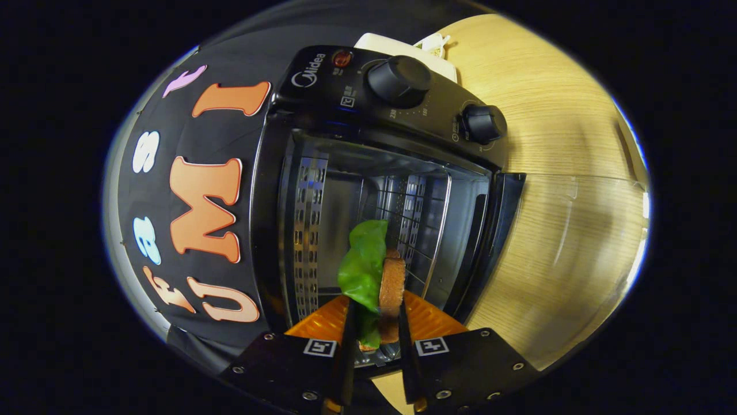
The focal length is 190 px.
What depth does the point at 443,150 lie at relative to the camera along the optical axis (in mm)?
100

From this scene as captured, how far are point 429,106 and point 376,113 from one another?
0.031 metres

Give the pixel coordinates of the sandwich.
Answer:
(379,283)

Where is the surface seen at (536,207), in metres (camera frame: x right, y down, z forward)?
(0.143, -0.007, 0.121)

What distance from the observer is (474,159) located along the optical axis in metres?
0.110

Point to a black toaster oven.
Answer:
[379,173]

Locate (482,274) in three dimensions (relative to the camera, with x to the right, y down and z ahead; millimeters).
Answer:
(100, 62, 146)

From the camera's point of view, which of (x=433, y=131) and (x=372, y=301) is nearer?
(x=433, y=131)

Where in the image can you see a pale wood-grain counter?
(553, 116)

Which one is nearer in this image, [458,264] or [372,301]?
[372,301]

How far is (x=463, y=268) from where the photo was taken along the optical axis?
165 mm

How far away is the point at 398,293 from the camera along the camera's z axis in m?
0.111

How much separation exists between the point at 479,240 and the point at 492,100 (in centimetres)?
18.5

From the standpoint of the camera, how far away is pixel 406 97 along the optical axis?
68mm

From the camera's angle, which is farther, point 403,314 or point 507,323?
point 507,323

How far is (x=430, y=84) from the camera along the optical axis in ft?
0.209

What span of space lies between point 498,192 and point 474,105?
0.276 feet

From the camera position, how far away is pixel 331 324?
0.289 feet

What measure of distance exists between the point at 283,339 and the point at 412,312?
0.078m

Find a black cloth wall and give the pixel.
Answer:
(173,276)

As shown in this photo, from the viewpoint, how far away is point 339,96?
63 millimetres

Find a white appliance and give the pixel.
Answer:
(403, 49)

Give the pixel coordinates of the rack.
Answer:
[420, 231]
